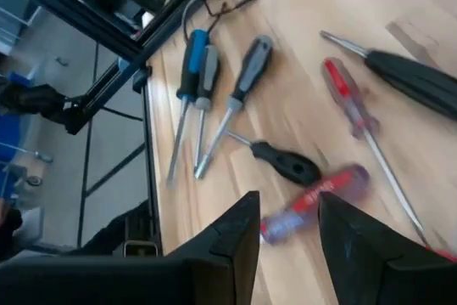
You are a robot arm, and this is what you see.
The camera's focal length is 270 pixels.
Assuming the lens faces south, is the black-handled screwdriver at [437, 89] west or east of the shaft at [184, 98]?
West.
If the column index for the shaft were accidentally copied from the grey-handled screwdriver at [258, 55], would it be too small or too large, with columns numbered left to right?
Too large.
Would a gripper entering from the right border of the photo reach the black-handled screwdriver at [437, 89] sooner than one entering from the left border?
Yes.
